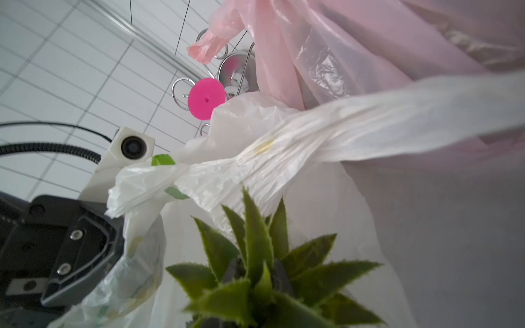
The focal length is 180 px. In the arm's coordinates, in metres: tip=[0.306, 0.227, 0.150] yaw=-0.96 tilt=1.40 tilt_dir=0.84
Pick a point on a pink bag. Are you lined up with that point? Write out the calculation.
Pink bag: at (336, 49)
Where the gripper would land if lowered straight down: (383, 309)
Gap right in the picture ≈ 0.089 m (as if seen from straight overhead; perspective puts the point's pixel left of the landing spot)
Gap up in the picture ≈ 0.108 m
Picture right, in the arm's axes = (cos(yaw), sin(yaw)) = (cos(-0.96), sin(-0.96)) = (0.574, -0.819)
Picture up, in the arm's axes = (-sin(yaw), cos(yaw)) = (0.819, 0.574)
Move = gap right × picture right + gap up × picture up = 0.089 × (0.574, -0.819) + 0.108 × (0.819, 0.574) = (0.140, -0.011) m
New position = tip + move = (0.306, 0.227) + (0.140, -0.011) = (0.446, 0.216) m
Distance to move = √(0.140² + (-0.011)²) = 0.140 m
Lined up (within 0.02 m)? 0.140 ≥ 0.02, so no
